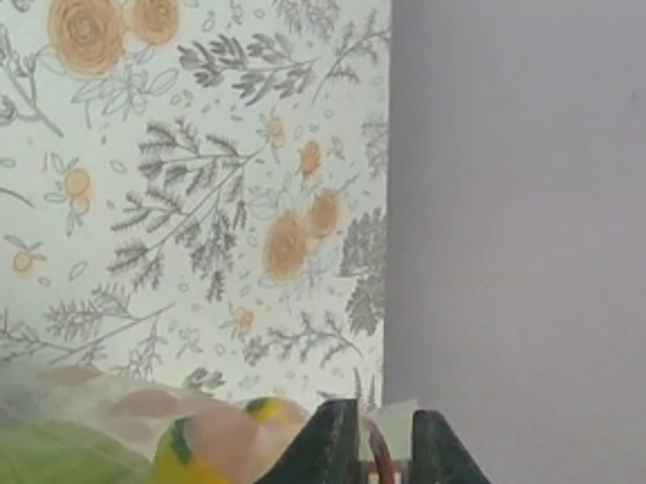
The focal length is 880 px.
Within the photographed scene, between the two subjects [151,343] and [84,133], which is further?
[151,343]

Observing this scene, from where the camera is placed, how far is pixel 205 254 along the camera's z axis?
470 millimetres

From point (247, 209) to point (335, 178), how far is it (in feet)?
0.28

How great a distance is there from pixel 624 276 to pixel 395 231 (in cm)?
17.3

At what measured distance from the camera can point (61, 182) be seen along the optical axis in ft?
1.28

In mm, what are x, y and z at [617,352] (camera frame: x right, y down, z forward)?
(199, 75, 578)

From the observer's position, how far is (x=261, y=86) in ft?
1.60

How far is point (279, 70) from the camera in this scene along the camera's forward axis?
49.9 cm

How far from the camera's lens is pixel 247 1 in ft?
1.54

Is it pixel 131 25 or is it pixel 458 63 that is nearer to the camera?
pixel 131 25

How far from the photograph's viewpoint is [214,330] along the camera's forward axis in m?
0.48

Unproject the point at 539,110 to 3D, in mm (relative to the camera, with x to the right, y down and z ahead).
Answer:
(143, -86, 580)

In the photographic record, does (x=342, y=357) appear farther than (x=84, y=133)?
Yes

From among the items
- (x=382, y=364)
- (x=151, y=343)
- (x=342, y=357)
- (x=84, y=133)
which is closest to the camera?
(x=84, y=133)

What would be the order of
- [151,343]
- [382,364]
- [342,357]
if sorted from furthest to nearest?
[382,364] > [342,357] > [151,343]

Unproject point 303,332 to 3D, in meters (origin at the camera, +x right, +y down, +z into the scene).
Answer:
(-0.011, 0.057, 0.553)

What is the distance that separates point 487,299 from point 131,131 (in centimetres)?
30.6

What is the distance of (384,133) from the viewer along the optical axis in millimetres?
595

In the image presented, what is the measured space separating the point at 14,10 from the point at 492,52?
33.0 cm

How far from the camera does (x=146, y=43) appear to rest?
41.8cm

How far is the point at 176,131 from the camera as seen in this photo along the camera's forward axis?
0.44 meters

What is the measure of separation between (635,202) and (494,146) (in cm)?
10.4

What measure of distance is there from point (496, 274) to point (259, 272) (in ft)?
0.64
